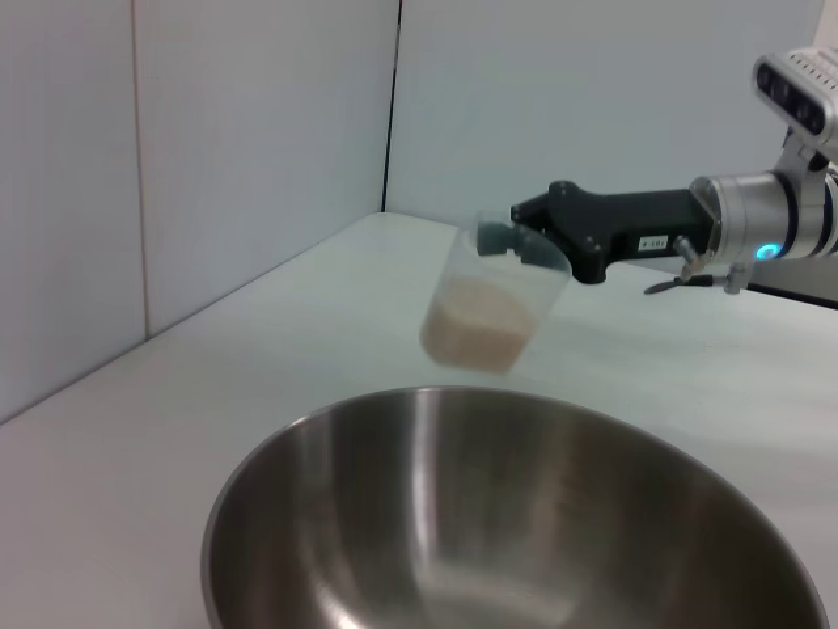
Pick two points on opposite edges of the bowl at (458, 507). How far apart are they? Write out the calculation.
True size ≈ 21.8 cm
Opposite edges: (214, 508), (756, 508)
Apparent size = 756 - 214 = 542 px
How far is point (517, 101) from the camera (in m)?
0.834
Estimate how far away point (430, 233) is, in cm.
87.2
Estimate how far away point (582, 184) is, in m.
0.841
